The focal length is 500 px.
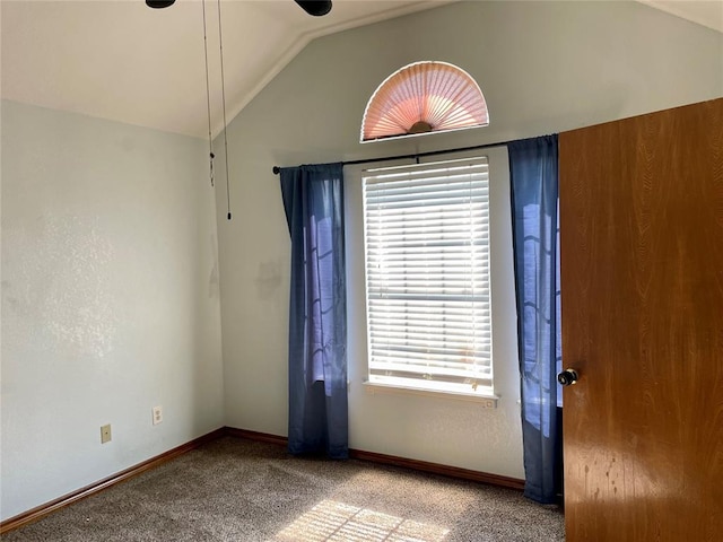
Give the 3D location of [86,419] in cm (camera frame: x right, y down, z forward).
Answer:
(-158, 85, 288)

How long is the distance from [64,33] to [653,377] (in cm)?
297

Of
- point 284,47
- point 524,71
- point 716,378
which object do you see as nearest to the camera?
point 716,378

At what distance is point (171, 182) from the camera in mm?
3410

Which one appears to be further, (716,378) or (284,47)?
(284,47)

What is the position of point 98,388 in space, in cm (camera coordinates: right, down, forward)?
(-154, 69, 296)

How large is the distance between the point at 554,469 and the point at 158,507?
2.12 m

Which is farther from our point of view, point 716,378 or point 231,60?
point 231,60

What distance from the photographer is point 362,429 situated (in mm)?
3270

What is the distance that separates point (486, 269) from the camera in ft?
9.39

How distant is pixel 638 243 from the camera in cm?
186

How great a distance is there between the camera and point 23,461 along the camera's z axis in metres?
2.59

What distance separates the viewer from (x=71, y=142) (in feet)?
9.24

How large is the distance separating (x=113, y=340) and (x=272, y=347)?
1030 mm

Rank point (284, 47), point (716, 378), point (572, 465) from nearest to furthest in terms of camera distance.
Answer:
1. point (716, 378)
2. point (572, 465)
3. point (284, 47)

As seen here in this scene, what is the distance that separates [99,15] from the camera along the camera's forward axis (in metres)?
2.42

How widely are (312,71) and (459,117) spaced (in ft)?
3.49

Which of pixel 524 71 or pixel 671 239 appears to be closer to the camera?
pixel 671 239

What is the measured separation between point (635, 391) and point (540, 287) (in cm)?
80

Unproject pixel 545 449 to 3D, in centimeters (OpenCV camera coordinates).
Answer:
(95, 93, 261)

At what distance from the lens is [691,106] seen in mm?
1730

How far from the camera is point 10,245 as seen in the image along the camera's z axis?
254cm

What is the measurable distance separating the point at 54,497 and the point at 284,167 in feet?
7.68
